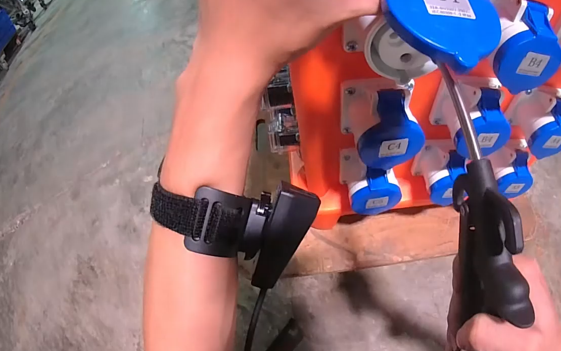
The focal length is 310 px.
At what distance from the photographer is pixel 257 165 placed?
62.0 centimetres

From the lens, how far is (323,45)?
0.805 feet

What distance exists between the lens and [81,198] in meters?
0.819

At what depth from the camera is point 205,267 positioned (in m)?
0.170

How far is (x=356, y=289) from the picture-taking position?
0.568m

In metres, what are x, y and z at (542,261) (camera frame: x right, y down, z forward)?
(0.605, 0.174, 0.510)

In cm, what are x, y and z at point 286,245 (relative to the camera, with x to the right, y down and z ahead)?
(0.4, 4.5, 19.9)

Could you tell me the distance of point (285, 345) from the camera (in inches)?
20.63

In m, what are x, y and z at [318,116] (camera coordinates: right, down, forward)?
(0.039, -0.062, 0.322)

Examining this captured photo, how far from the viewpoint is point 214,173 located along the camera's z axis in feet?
0.529

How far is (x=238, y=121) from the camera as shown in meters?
0.157

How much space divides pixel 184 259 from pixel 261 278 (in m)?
0.059

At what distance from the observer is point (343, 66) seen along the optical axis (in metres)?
0.271
